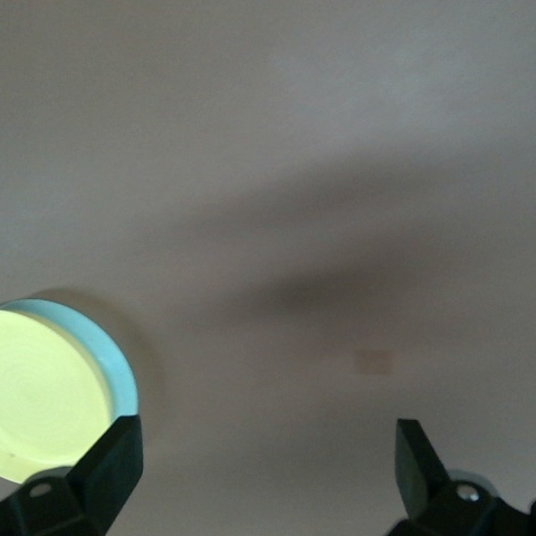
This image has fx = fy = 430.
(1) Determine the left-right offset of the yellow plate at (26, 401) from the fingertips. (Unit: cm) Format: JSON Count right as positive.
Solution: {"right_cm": -25.2}
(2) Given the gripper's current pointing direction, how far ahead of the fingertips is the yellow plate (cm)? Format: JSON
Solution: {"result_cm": 24.2}
